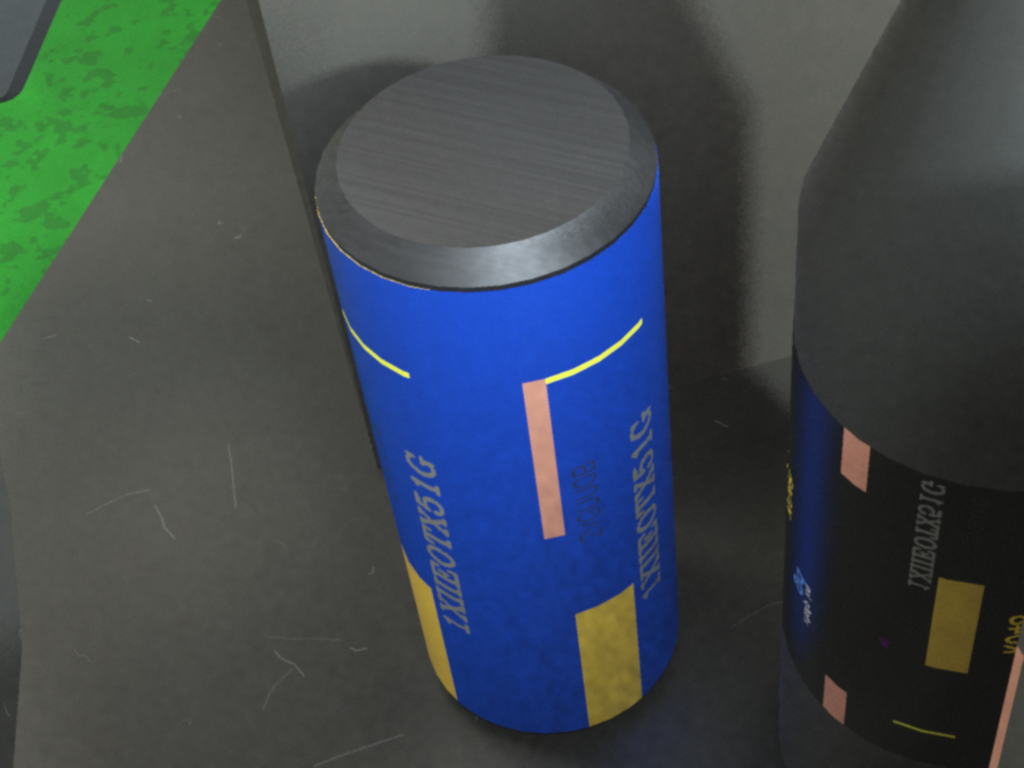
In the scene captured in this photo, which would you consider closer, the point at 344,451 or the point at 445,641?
the point at 445,641

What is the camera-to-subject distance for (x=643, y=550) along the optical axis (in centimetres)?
29.9

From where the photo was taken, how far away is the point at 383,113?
0.26 meters

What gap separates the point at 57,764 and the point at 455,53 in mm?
167

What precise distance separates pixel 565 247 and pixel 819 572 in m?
0.07

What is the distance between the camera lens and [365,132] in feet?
0.84

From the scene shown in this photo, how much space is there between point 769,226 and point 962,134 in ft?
0.55

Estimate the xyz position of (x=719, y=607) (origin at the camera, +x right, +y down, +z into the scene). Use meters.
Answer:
(0.044, 0.047, 0.350)

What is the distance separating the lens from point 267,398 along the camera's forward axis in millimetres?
404

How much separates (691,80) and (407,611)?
0.419ft

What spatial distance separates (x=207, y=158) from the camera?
46.8 centimetres

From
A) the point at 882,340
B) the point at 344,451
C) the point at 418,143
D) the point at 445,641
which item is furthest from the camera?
the point at 344,451

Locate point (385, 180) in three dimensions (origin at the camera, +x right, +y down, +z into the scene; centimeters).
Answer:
(-1.9, -3.1, 24.8)

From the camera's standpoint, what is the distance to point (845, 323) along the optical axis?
0.22m

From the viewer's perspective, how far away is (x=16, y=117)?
49.1cm

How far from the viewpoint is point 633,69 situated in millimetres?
322

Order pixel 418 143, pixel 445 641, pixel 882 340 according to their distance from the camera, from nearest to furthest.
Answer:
pixel 882 340, pixel 418 143, pixel 445 641

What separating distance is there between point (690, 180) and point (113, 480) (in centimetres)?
15.4

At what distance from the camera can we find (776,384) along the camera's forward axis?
0.39 m

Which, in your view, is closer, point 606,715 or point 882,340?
point 882,340

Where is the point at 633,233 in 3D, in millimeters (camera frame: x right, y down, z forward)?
(18, -22, 244)

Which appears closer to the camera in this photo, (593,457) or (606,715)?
(593,457)

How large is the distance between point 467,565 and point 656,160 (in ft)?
0.27
